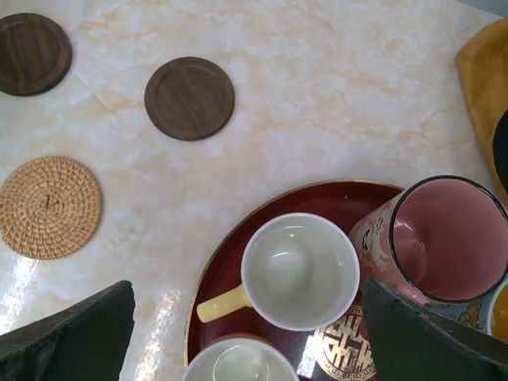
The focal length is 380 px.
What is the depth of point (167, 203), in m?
0.37
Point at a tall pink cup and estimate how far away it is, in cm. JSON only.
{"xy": [449, 239], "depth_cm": 30.6}
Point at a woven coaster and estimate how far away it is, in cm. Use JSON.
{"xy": [50, 208], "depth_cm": 35.7}
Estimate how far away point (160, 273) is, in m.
0.36
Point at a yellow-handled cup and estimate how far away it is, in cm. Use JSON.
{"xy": [300, 271], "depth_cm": 33.5}
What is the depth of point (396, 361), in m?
0.11
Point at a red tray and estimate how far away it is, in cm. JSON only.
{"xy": [202, 291], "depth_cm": 33.8}
